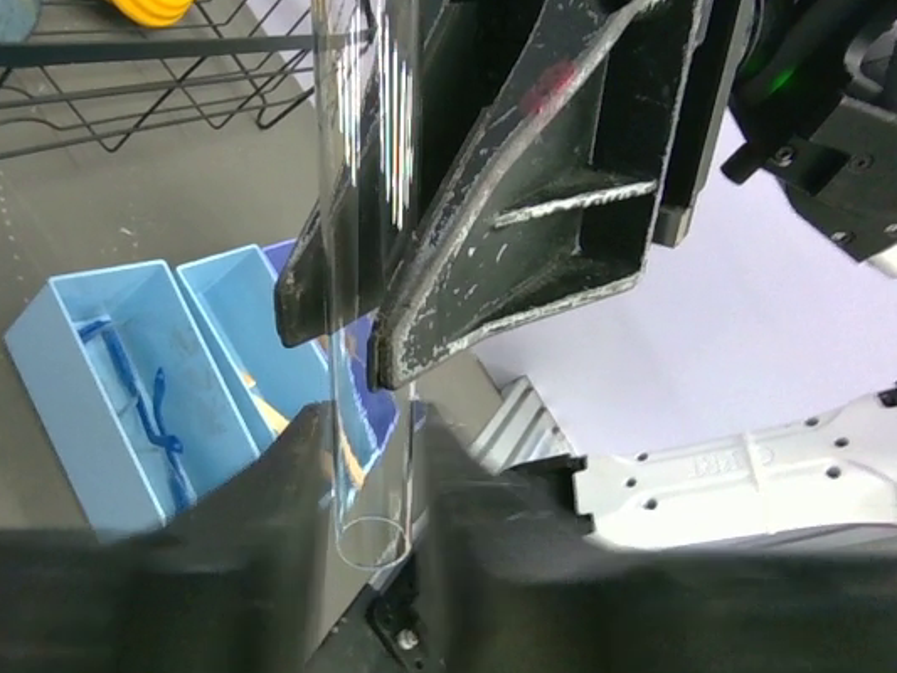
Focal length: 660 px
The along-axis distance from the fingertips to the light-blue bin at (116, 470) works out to 8.0 cm.
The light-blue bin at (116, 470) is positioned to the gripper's left.
